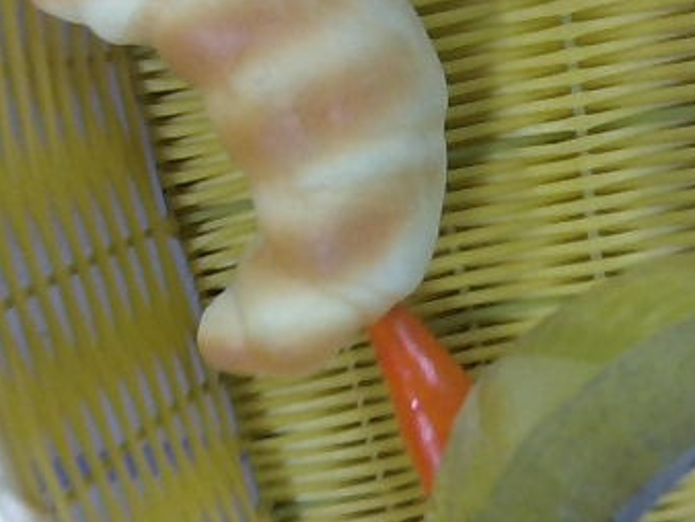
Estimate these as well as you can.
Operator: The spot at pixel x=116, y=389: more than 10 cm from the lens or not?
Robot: yes
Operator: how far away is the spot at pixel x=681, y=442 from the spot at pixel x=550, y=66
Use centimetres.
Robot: 13.2 cm
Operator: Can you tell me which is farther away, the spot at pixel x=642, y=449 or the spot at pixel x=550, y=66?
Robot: the spot at pixel x=550, y=66
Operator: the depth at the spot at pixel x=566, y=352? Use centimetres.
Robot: 12.5 cm
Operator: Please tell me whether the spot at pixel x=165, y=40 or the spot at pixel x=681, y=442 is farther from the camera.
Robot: the spot at pixel x=165, y=40
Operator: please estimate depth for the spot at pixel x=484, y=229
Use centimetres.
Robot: 23.4 cm
